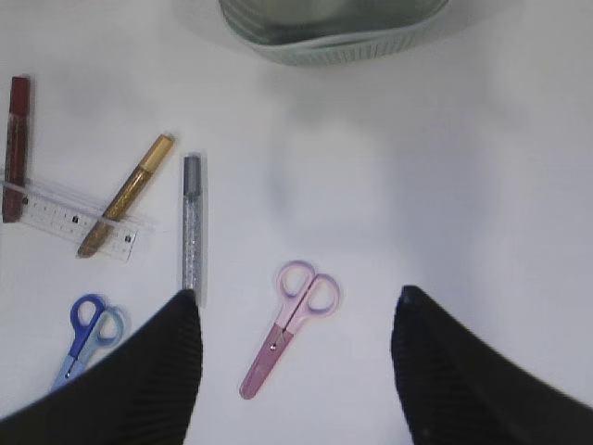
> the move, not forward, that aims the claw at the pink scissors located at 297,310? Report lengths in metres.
right by 0.01 meters, down by 0.16 meters
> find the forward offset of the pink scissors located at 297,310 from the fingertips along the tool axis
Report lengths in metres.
0.20 meters
